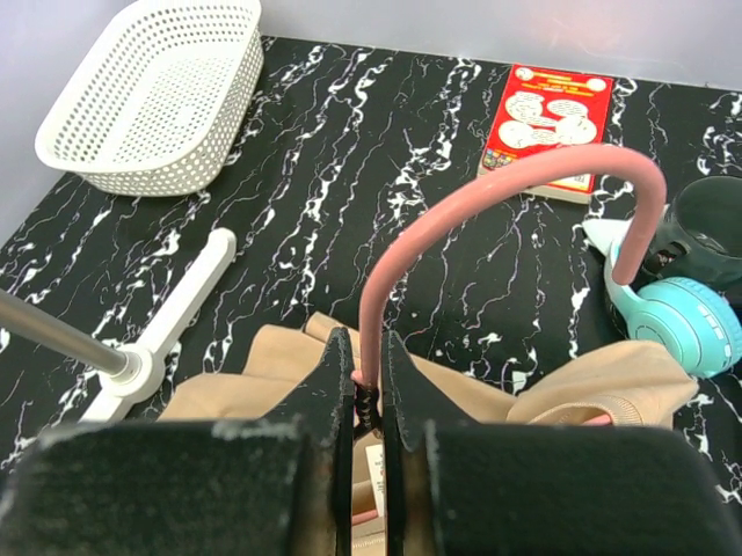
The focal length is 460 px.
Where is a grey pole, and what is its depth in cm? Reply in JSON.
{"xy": [27, 321], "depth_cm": 33.2}
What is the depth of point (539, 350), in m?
0.441
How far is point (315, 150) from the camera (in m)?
0.610
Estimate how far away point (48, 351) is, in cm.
51.6
